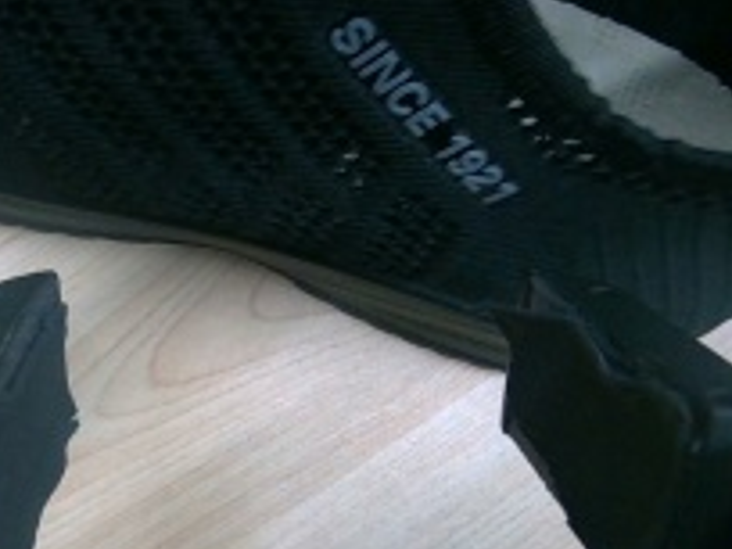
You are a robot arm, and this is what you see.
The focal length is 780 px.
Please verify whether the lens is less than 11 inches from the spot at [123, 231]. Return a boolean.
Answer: true
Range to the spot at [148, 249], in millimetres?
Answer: It's about 187 millimetres away.
